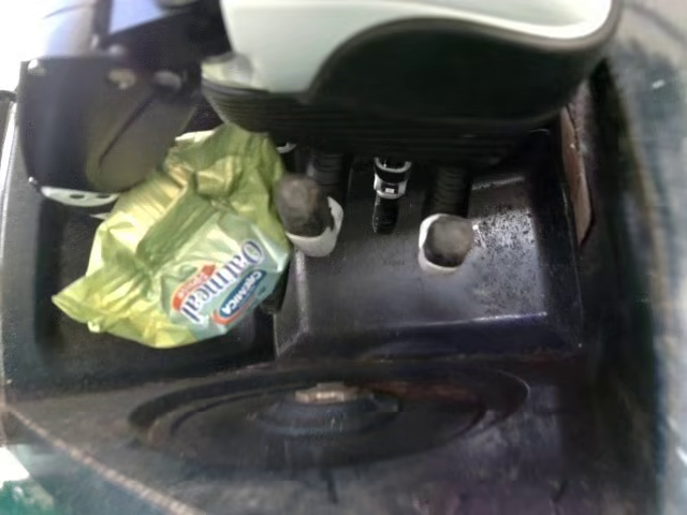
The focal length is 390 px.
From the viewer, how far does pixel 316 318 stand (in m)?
0.385
